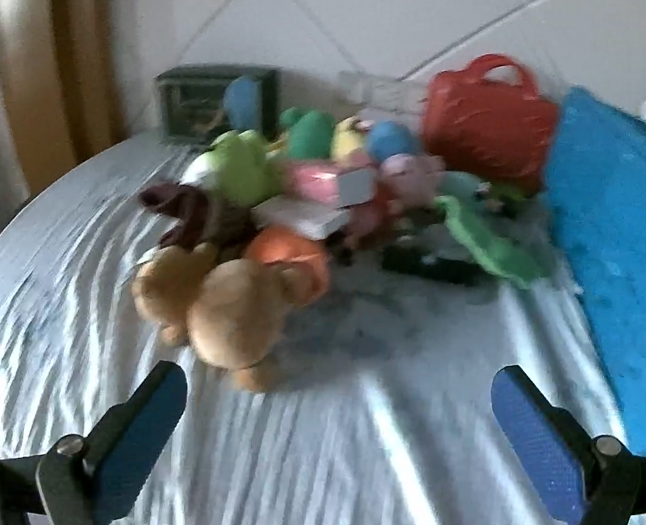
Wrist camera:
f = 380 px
(1) Check: the surface at column 360, row 128 nearer than 1 m to camera? Write 1 for yes and 0 for no.
Solution: 1
(2) The surface at column 244, row 115 nearer to the lens than the surface at column 570, row 369? Write 1 for yes and 0 for no.
Solution: 0
(3) Tell me the distance from the viewpoint to the surface at column 481, row 294.
Solution: Around 0.513 m.
(4) What distance separates the surface at column 300, row 53 from the camera?
Solution: That's 0.759 m.
(5) If I drew a straight line from the surface at column 360, row 128 to the surface at column 481, row 294, how long would it be?
Solution: roughly 0.375 m
